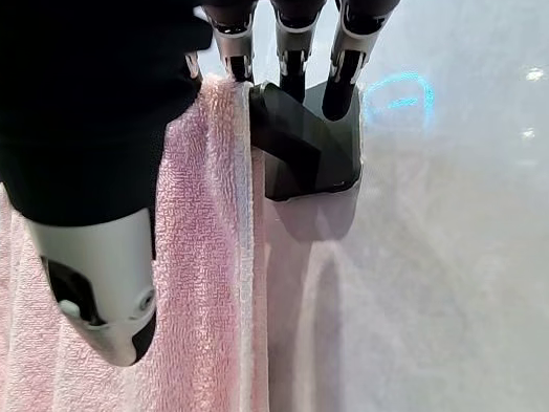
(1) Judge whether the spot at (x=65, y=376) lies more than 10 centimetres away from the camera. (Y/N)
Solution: Y
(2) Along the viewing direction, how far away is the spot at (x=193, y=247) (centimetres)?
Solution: 14.0 centimetres.
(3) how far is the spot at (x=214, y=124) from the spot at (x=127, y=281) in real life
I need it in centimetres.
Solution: Approximately 8.3 centimetres.
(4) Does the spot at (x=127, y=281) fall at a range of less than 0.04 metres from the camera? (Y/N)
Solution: N
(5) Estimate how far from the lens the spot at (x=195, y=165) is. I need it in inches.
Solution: That's 5.5 inches.
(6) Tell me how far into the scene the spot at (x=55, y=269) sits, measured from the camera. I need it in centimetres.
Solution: Looks like 6.5 centimetres.
